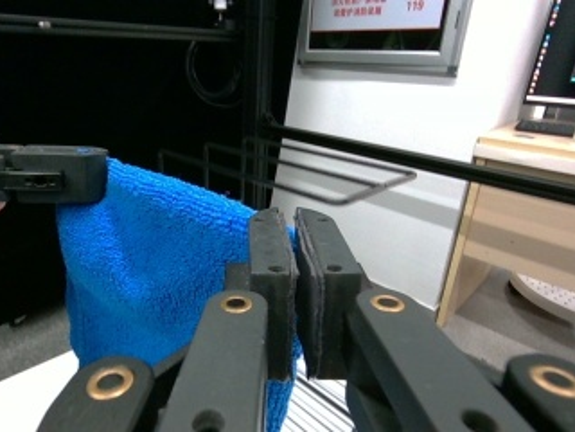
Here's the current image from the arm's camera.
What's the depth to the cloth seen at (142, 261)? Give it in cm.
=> ~16.6 centimetres.
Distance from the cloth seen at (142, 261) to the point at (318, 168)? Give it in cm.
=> ~157.2 centimetres.
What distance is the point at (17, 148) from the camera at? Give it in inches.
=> ~6.9 inches.
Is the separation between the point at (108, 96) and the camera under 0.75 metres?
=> No.
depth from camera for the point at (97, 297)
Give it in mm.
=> ~183 millimetres.
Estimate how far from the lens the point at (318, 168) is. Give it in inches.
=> ~67.3 inches.
